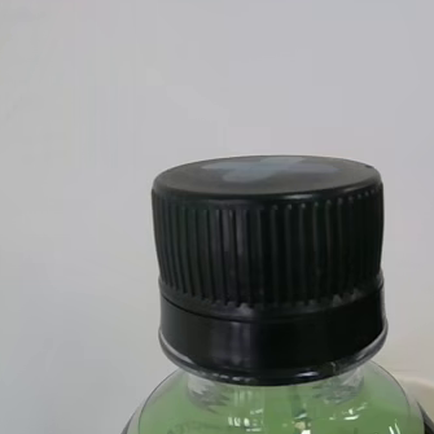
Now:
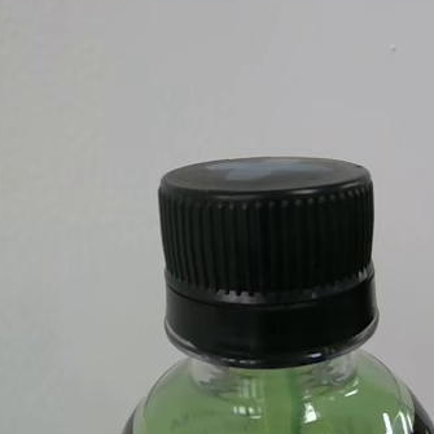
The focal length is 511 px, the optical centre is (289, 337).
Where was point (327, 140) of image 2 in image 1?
[408, 23]
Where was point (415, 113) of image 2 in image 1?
out of view
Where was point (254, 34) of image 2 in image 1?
out of view
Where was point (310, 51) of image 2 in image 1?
out of view
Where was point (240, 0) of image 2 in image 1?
out of view
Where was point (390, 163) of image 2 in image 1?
out of view
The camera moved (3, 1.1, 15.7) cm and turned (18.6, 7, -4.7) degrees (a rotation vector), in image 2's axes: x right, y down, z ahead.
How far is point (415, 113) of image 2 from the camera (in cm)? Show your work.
Same point in image 1: out of view, so can't triangulate
Estimated depth: about 29.3 cm
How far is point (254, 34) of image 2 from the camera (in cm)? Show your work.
Same point in image 1: out of view, so can't triangulate
Estimated depth: about 22.1 cm
